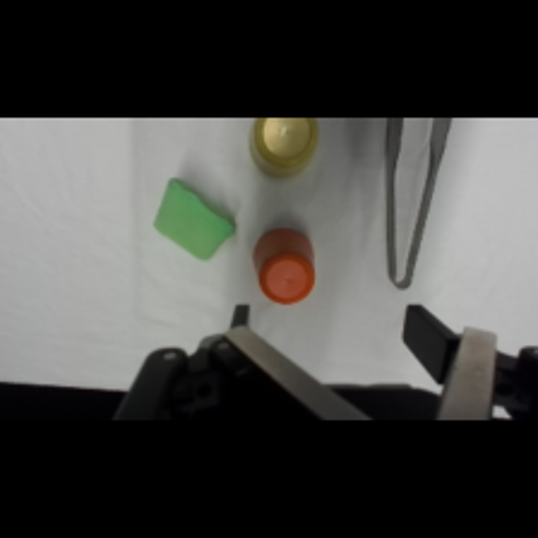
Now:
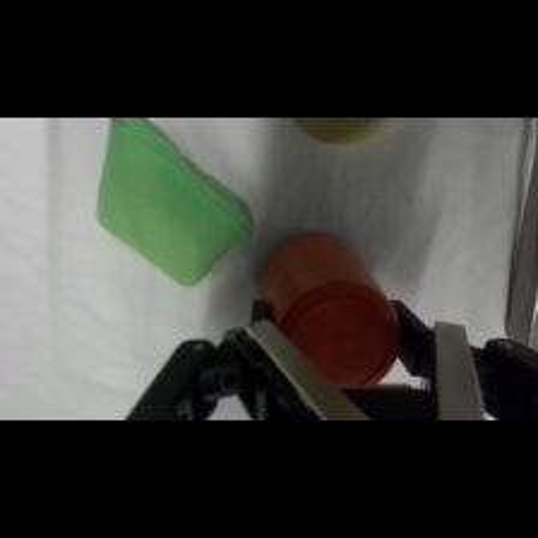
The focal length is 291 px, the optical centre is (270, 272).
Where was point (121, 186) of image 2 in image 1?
[170, 212]
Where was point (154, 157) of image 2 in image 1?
[188, 202]
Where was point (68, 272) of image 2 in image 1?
[137, 256]
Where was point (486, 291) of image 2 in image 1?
[375, 255]
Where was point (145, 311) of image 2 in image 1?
[180, 276]
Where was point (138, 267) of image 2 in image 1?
[175, 251]
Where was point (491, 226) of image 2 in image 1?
[373, 218]
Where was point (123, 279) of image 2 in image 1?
[168, 259]
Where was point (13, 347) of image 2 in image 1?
[107, 300]
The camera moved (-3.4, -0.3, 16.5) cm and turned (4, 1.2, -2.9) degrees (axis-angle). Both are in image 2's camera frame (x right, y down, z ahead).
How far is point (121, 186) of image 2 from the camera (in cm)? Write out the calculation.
Match in image 1: (170, 212)
Lens distortion: small
Without the rotation = (170, 212) rotated by (-4, -1.2, 2.9) degrees = (167, 227)
Shift in x = 167 − 121 = 46 px
Pixels from centre = 167 − 270 = -103 px
Depth = (focal length × move right − pixels from centre × move ahead) ÷ shift = (291 × (-3.4) − (-103) × 16.5) ÷ 46 = (-989.4 − (-1699.5)) ÷ 46 = 710.1 ÷ 46 = 15.4 cm
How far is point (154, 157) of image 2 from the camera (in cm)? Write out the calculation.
Match in image 1: (188, 202)
Lens distortion: small
Without the rotation = (188, 202) rotated by (-4, -1.2, 2.9) degrees = (186, 219)
Shift in y = 219 − 157 = 62 px
Pixels from centre = 219 − 272 = -53 px
Depth = (focal length × move down − pixels from centre × move ahead) ÷ shift = (291 × (-0.3) − (-53) × 16.5) ÷ 62 = (-87.3 − (-874.5)) ÷ 62 = 787.2 ÷ 62 = 12.7 cm
